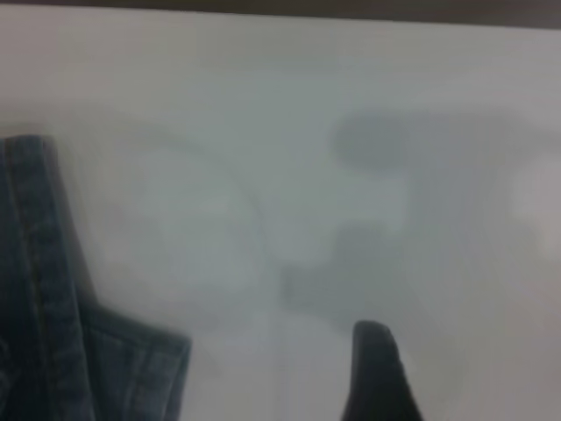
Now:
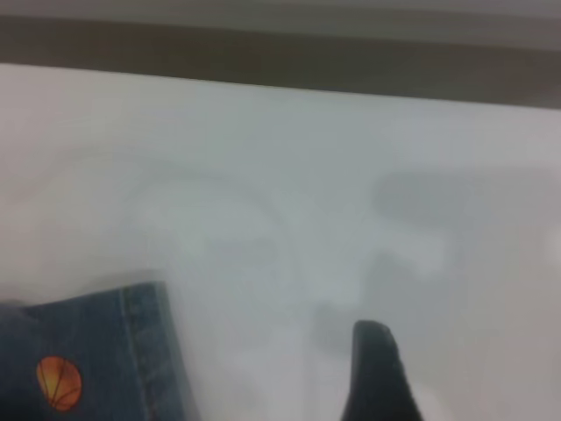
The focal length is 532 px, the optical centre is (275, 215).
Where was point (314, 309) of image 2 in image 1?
[257, 249]
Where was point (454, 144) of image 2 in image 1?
[393, 69]
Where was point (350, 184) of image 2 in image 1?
[288, 117]
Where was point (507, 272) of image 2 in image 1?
[448, 198]
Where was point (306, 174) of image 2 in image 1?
[242, 109]
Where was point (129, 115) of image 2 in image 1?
[44, 52]
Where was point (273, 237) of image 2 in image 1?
[210, 177]
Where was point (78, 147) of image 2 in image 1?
out of view
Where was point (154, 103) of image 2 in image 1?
[71, 37]
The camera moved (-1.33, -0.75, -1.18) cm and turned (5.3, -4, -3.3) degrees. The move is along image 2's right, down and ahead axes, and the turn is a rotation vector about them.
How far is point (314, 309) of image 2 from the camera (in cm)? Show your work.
Match in image 1: (257, 249)
Lens distortion: small
With the camera's turn undone = (257, 249) rotated by (-5.3, 4, 3.3) degrees = (291, 299)
Shift in x = 291 - 314 = -23 px
Pixels from centre = 291 - 275 = 16 px
Depth = (focal length * move right - pixels from centre * move ahead) / shift = (532 * (-1.33) - 16 * (-1.18)) / (-23) = (-707.56 - (-18.88)) / (-23) = -688.68 / (-23) = 29.9 cm
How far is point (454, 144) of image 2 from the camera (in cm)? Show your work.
Match in image 1: (393, 69)
Lens distortion: small
With the camera's turn undone = (393, 69) rotated by (-5.3, 4, 3.3) degrees = (437, 127)
Shift in x = 437 - 454 = -17 px
Pixels from centre = 437 - 275 = 162 px
Depth = (focal length * move right - pixels from centre * move ahead) / shift = (532 * (-1.33) - 162 * (-1.18)) / (-17) = (-707.56 - (-191.16)) / (-17) = -516.4 / (-17) = 30.4 cm
